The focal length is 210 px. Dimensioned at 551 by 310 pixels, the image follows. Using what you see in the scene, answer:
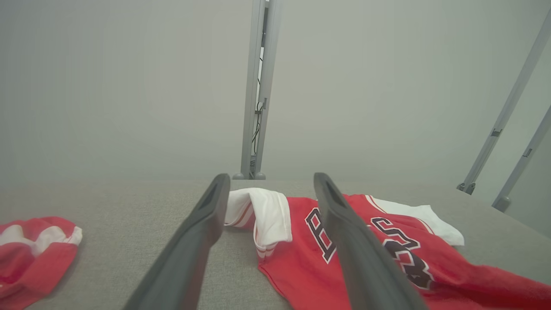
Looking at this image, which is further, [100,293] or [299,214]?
[299,214]

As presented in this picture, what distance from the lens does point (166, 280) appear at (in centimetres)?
5.8

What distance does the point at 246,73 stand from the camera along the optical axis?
60.6 cm

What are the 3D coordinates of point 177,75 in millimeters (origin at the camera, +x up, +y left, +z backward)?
(237, 265, -573)

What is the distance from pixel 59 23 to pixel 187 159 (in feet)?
1.461

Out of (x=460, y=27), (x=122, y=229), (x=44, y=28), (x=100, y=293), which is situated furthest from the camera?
(x=460, y=27)

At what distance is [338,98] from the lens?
691 millimetres

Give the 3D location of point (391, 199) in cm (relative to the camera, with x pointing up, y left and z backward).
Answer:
(-7.9, -24.3, -44.4)

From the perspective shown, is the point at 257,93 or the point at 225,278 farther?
the point at 257,93

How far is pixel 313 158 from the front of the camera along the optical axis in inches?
30.35

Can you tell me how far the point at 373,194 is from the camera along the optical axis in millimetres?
457

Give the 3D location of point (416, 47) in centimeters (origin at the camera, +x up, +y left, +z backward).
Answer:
(36.7, -45.2, -66.3)

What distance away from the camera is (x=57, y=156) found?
596 mm

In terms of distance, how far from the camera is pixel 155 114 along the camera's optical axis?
0.602 meters

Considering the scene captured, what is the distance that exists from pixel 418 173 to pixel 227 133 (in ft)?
2.602

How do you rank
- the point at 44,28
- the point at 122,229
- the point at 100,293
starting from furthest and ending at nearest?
the point at 44,28, the point at 122,229, the point at 100,293

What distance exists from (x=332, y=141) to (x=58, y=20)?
0.814m

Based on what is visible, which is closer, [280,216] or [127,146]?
[280,216]

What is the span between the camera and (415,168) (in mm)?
868

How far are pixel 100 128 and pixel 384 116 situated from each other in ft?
2.952

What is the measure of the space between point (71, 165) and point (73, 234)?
21.38 inches

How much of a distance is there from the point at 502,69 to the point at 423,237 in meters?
0.927

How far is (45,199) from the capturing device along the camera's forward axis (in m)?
0.314
